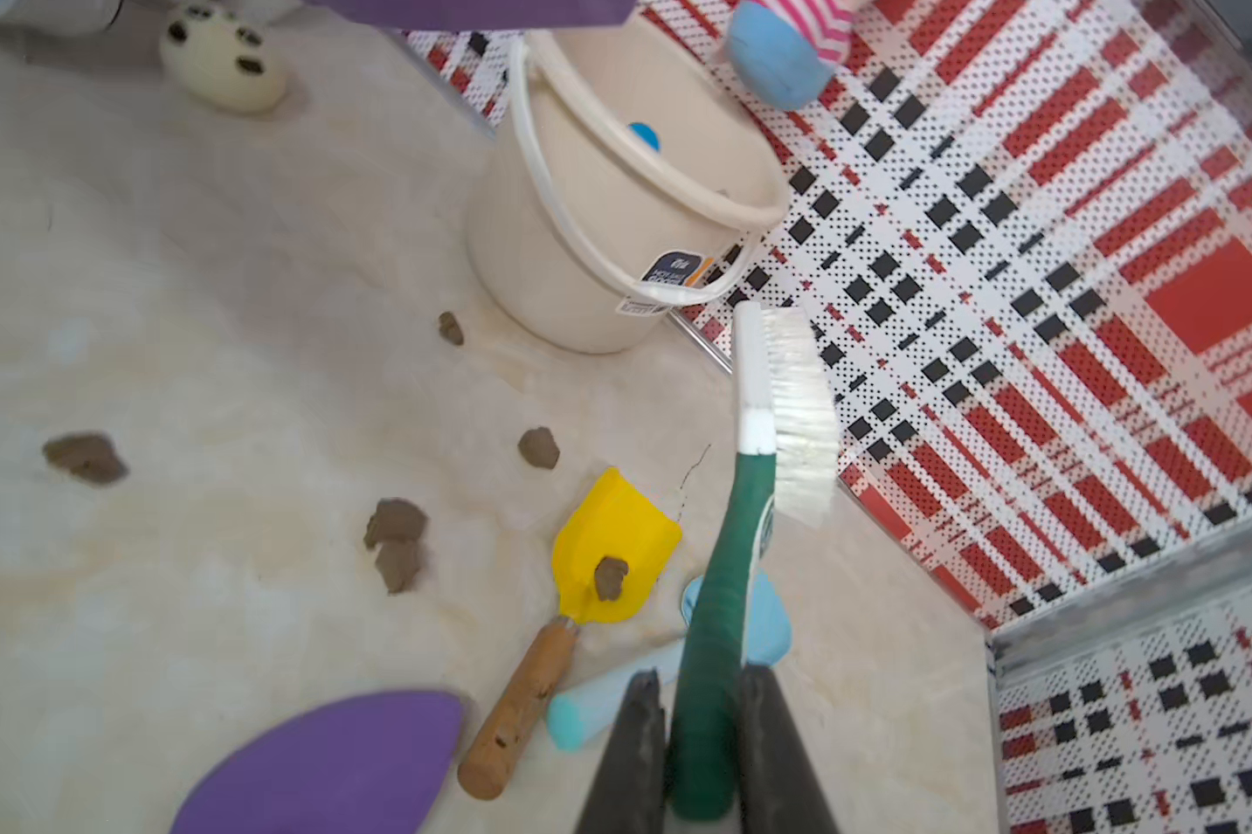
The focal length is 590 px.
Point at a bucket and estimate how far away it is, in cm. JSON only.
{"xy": [600, 224], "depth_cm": 37.1}
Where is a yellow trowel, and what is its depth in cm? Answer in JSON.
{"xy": [618, 540], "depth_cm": 39.0}
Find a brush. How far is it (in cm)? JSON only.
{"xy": [787, 412], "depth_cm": 16.2}
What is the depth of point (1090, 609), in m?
0.611
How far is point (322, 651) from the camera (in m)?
0.268
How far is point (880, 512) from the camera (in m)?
0.674
